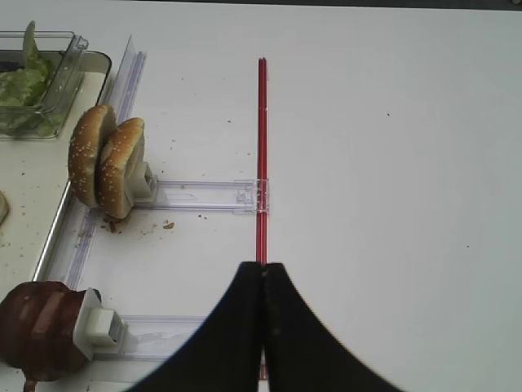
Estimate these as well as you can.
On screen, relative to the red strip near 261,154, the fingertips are lower.
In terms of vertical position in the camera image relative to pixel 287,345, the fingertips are further up.
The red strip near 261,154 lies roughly 28 cm from the fingertips.
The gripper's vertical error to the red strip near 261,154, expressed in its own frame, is 4 cm down.
